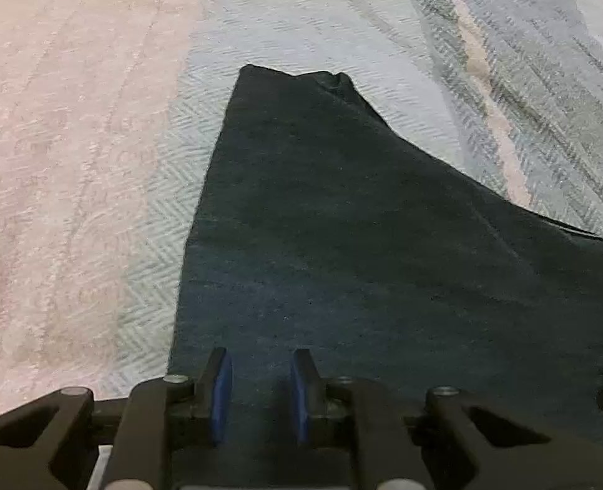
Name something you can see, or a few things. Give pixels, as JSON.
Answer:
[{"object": "pants", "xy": [378, 250]}]

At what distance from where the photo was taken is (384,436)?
0.079m

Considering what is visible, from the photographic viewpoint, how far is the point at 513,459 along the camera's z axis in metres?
0.067

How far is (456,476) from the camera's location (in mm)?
73

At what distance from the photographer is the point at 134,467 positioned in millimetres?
66

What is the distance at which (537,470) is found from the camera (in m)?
0.063

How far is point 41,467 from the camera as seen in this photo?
61 mm

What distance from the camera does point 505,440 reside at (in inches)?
3.18
